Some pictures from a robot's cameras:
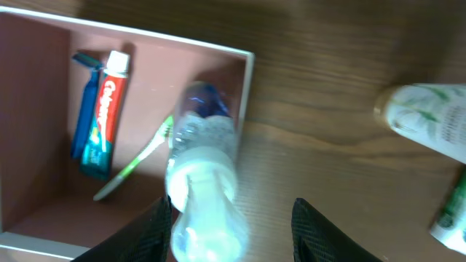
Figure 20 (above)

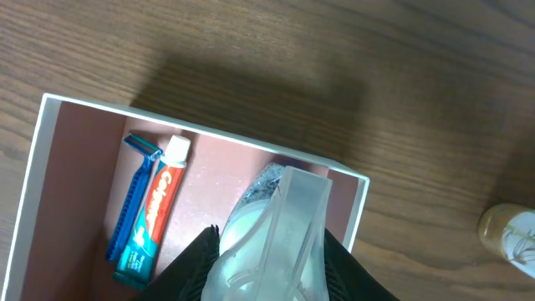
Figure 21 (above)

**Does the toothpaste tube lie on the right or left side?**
left

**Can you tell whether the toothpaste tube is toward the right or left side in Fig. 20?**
left

